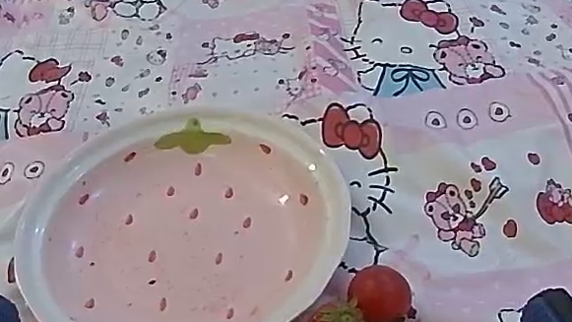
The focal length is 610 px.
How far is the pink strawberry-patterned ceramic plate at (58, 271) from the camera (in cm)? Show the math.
Actual size ≈ 19.9 cm
Edge pixels: (19, 289), (346, 185)
Size in pixels = √((346 − 19)² + (289 − 185)²) = 343 px
Depth = focal length × actual size ÷ size in pixels = 610 × 19.9 ÷ 343 = 35.4 cm
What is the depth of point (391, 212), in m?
0.354
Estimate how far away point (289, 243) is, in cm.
35.2
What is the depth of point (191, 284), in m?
0.340
